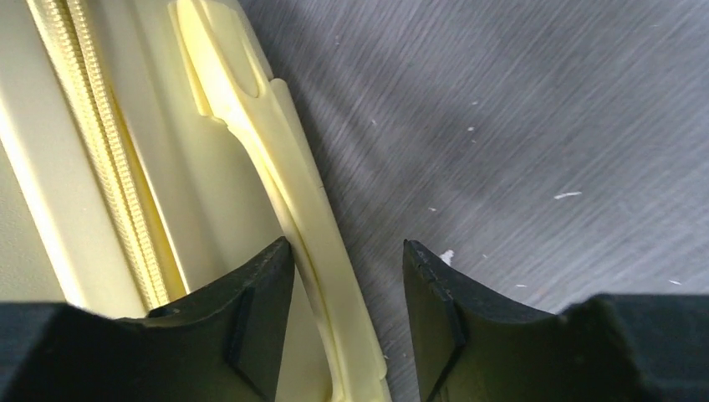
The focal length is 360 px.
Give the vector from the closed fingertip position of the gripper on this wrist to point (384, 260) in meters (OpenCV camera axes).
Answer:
(0.020, 0.016, 0.062)

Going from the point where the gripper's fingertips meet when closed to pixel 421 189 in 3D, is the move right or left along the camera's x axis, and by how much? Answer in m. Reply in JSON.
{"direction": "right", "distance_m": 0.038}

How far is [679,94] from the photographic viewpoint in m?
0.129

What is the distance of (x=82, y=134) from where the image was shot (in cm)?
10.9

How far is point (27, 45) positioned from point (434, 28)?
5.90 inches

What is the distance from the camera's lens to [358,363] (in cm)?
15.3

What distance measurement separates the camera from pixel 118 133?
11.1cm

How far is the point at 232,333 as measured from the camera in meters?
0.073

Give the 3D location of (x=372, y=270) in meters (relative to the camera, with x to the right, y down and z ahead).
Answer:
(0.011, 0.040, 0.218)

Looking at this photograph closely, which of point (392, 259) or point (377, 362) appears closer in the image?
point (377, 362)

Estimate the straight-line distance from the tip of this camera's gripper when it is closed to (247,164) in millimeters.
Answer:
54

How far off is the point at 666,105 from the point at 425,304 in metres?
0.119

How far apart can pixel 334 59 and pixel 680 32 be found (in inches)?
5.68

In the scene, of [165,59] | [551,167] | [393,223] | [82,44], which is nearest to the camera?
[82,44]

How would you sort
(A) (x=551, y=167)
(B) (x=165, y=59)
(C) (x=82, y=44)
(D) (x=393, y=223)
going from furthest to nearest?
(D) (x=393, y=223)
(A) (x=551, y=167)
(B) (x=165, y=59)
(C) (x=82, y=44)

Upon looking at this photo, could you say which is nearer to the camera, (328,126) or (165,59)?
(165,59)

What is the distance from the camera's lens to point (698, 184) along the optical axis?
13.2 cm

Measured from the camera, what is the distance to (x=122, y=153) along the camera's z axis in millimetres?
111

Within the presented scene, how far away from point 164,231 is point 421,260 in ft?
0.277

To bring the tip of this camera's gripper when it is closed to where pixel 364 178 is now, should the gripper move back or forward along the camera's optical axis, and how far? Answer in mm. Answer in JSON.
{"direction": "forward", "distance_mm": 56}

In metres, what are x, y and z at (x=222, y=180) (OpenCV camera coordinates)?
(-0.051, -0.009, 0.139)

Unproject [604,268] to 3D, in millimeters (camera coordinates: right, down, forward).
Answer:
(108, 28, 154)

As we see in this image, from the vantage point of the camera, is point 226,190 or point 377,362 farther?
point 377,362

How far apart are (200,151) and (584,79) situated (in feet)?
0.498

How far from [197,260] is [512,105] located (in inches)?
5.59

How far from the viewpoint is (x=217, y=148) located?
0.139 m

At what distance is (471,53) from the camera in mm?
161
